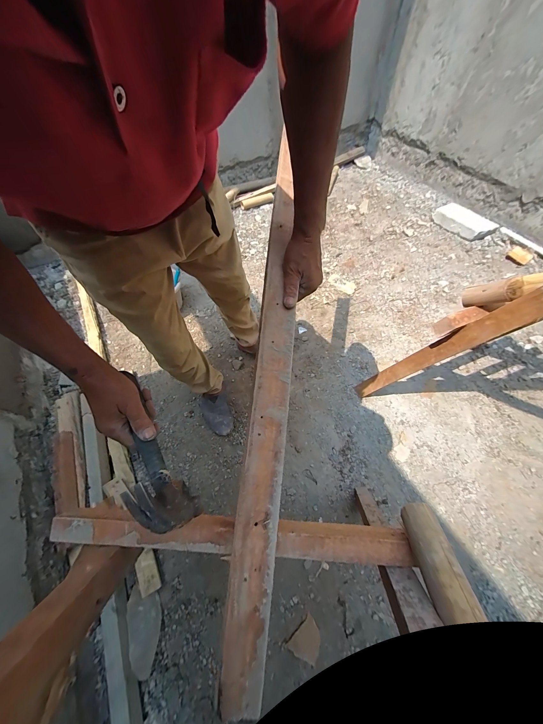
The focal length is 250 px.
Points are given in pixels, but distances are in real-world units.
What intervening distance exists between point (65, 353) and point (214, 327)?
39.43 inches

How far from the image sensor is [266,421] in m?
0.404

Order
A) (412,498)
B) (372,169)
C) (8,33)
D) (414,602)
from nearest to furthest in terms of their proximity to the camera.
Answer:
(8,33)
(414,602)
(412,498)
(372,169)

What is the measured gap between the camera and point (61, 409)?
1.047m

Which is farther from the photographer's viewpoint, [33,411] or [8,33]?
[33,411]

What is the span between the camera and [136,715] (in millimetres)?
671

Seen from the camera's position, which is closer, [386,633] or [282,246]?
[282,246]

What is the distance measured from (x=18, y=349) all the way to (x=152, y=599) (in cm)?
120.9

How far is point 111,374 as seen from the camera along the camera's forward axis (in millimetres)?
354

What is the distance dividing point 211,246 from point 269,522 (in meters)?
0.606

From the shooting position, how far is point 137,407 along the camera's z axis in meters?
0.352

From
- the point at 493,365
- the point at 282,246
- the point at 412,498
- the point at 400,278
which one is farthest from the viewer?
the point at 400,278

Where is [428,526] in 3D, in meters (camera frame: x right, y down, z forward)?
(0.231, 0.244, 0.372)

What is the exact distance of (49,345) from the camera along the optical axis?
0.323 m

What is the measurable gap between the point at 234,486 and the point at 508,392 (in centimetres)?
122.4

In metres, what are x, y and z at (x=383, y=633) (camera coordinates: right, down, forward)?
(0.336, 0.819, 0.742)

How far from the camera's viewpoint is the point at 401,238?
1.716m

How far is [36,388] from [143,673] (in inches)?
45.49

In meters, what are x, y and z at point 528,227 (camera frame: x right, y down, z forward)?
(1.672, -0.877, 1.734)

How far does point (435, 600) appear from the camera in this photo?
0.991 feet

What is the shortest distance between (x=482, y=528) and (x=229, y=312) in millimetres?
1125

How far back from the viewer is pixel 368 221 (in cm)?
183.1

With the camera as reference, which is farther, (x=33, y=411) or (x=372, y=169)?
(x=372, y=169)
